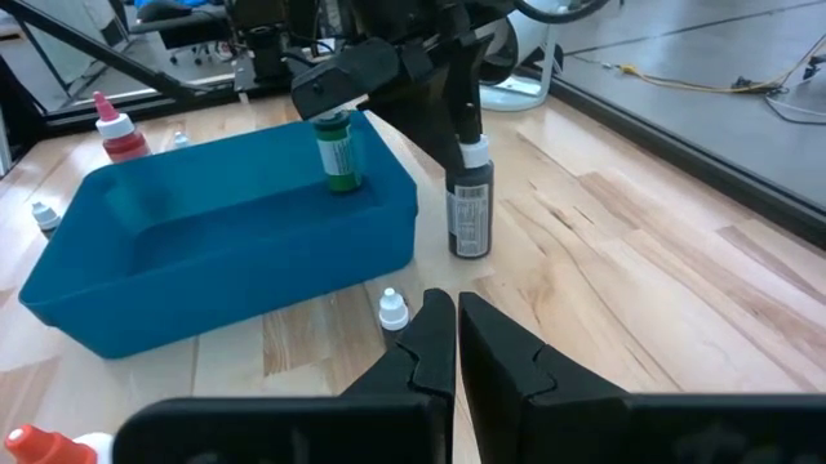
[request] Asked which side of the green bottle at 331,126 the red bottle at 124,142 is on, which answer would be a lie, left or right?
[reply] Right.
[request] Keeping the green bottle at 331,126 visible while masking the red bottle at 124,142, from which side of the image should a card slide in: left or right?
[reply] Left.
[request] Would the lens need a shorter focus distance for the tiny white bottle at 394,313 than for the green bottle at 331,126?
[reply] Yes.
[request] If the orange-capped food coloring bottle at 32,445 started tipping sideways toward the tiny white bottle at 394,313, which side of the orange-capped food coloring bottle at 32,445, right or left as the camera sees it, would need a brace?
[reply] Right.
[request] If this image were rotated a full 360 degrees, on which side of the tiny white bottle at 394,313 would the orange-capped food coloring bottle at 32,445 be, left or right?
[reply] Left.
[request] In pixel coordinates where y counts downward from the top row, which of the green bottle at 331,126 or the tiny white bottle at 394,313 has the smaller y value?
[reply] The green bottle.
